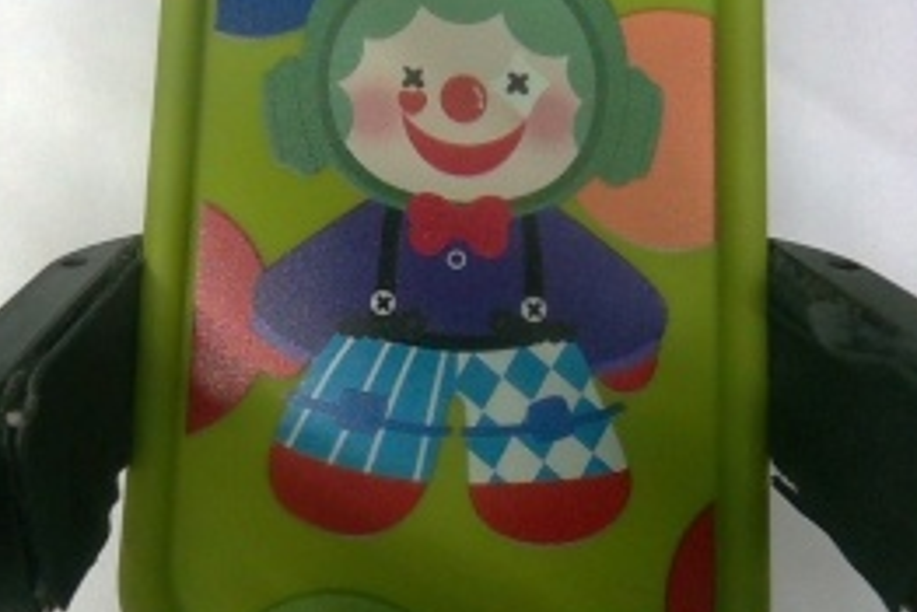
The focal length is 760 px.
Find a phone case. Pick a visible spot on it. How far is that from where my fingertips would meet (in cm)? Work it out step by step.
Where the fingertips would meet: pixel (425, 298), depth ≈ 11.2 cm
Phone case: pixel (446, 470), depth ≈ 8.1 cm
Ahead = object depth - fingertip depth = 8.1 - 11.2 = -3.1 cm
Right of the fingertips ≈ 0.0 cm
Down from the fingertips ≈ 1.6 cm
Distance = √(ahead² + right² + down²) = √((-3.1)² + 0.0² + 1.6²) = 3.5 cm
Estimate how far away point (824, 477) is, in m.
0.075
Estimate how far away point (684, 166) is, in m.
0.084
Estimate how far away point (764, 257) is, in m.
0.084
